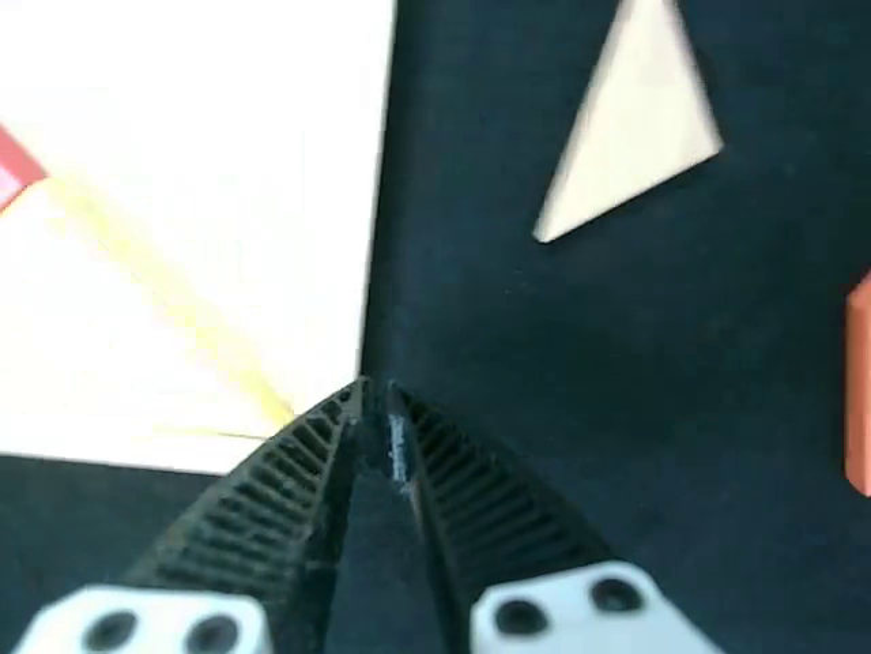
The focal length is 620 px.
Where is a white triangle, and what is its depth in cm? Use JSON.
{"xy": [645, 128], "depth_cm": 11.3}
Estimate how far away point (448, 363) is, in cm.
14.0
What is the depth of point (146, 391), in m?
0.142
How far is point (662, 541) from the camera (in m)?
0.159
